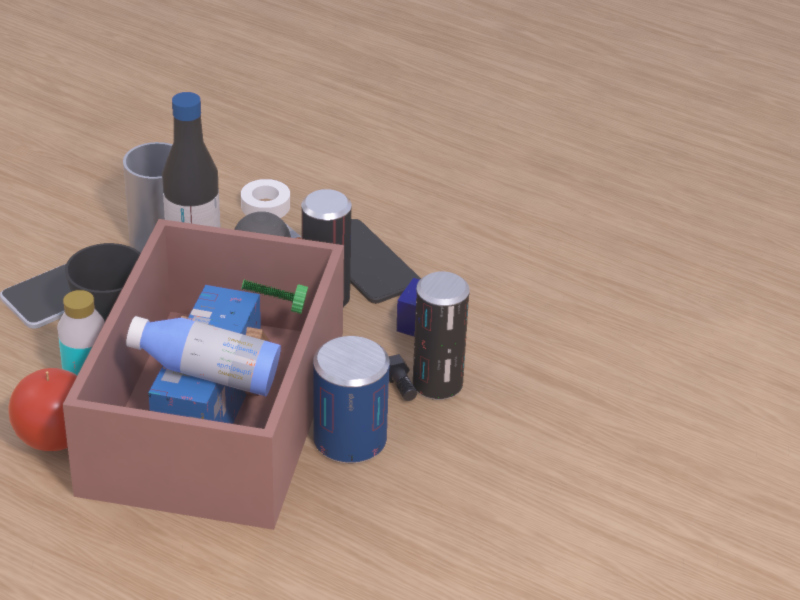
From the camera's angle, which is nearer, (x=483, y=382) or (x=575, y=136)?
(x=483, y=382)

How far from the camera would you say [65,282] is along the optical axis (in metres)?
1.993

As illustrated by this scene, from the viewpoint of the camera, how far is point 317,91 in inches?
91.76

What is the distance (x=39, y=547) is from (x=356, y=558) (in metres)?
0.298

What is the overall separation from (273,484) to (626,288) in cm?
54.0

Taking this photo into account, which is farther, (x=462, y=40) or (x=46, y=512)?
(x=462, y=40)

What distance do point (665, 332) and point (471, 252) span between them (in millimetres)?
249

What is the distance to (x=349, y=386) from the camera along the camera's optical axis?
172.5 centimetres

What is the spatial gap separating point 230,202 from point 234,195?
0.015m

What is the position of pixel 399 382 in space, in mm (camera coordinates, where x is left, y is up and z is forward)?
(1, -85, 1865)

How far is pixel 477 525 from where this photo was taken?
173.2 cm

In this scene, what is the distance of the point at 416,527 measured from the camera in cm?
172.8

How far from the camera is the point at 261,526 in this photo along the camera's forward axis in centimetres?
172.0

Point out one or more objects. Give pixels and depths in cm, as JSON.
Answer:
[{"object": "can", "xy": [440, 335], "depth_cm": 181.2}, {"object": "phone", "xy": [376, 266], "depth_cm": 203.2}]

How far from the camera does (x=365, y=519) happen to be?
1.734 meters

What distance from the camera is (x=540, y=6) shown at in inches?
99.24

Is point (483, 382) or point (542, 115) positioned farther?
point (542, 115)

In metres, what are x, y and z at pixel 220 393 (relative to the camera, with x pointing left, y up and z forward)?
(0.175, -0.091, 1.759)
